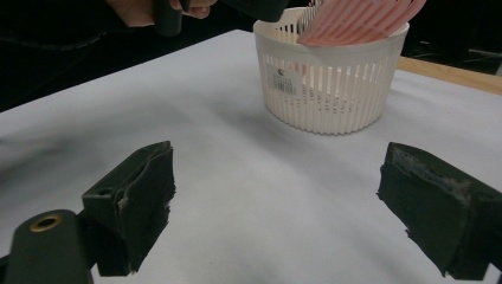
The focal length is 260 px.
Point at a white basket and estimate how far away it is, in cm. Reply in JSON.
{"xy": [327, 83], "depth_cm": 24.3}
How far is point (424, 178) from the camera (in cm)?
7.3
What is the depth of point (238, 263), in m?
0.186
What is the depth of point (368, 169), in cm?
23.9
